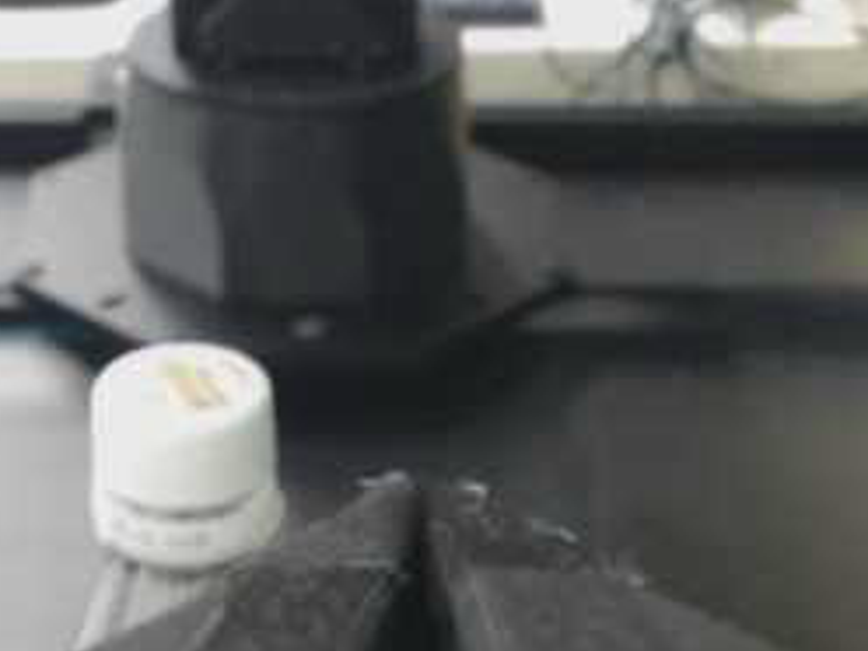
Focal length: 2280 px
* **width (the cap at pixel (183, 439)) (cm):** 3
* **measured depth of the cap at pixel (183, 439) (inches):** 15
